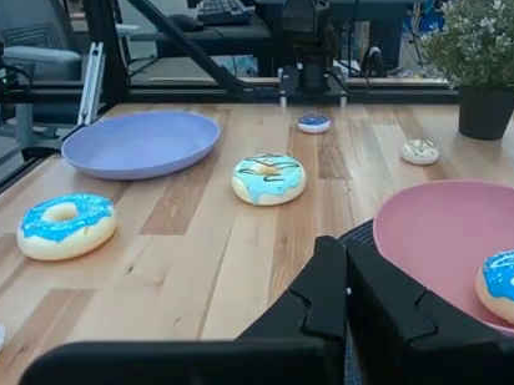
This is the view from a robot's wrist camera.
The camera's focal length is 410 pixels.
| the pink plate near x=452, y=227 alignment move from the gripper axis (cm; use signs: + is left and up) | -12, -11 |
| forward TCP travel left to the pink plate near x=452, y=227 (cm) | 24 |
